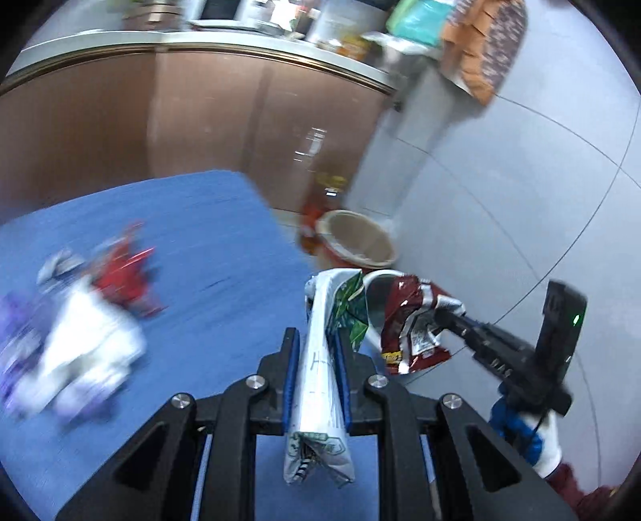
Q1. Tell me the distance from the camera to the oil bottle located at (x=320, y=200). Report lengths in centimeters.
A1. 95.6cm, roughly.

Q2. If I'm looking through this camera, how far away is the blue cloth table located at (x=207, y=256) in centimeters?
A2. Depth: 29.3cm.

Q3. what's the gap in depth from the spot at pixel (x=506, y=241) to the spot at pixel (x=385, y=273)
Report lengths in centimeters.
A3. by 20.3cm

Q4. depth from camera for the red wrapper located at (x=124, y=273)
Report lengths in centimeters.
A4. 20.3cm or so.

Q5. Ranking the spot at pixel (x=528, y=251) and the spot at pixel (x=362, y=67) by distance from the camera, which comes out farther?
A5. That's the spot at pixel (x=362, y=67).

Q6. Where along the depth axis is the spot at pixel (x=299, y=446), counting from the camera in centimeters?
A6. Looks like 6.8cm.

Q7. I wonder if the spot at pixel (x=480, y=216) is further away from the camera than the spot at pixel (x=315, y=357). Return a boolean.
A7. True

Q8. I'm wondering how far the blue cloth table located at (x=207, y=256) is from the oil bottle located at (x=320, y=200). Report lengths in centimeters.
A8. 72.9cm

